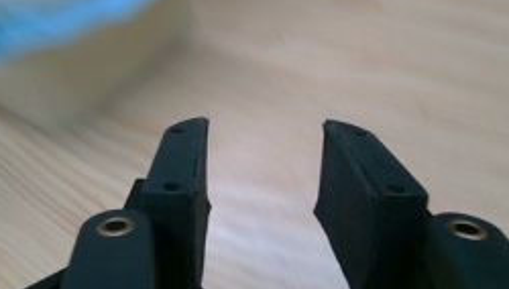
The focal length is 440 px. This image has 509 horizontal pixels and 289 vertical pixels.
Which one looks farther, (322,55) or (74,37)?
(322,55)

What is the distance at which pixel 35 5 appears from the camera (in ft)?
0.57

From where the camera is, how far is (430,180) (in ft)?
0.70

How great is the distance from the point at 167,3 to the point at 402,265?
0.23m

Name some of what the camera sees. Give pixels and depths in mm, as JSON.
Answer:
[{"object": "bin wall", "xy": [92, 76], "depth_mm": 239}]

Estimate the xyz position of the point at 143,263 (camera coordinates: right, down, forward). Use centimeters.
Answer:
(-1.6, 1.7, 6.2)

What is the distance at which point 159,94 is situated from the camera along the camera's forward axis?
26.5 centimetres

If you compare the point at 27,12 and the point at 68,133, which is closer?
the point at 27,12

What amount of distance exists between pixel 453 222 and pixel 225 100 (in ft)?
0.64

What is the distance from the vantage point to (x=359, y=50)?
28.2cm

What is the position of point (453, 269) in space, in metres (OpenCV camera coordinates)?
(0.027, 0.017, 0.064)

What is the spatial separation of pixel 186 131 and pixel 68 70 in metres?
0.16

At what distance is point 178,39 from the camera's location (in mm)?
294

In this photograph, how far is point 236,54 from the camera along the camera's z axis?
286 millimetres

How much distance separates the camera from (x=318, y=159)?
227 millimetres

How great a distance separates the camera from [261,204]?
21.1 centimetres

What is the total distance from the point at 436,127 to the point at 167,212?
0.20 metres
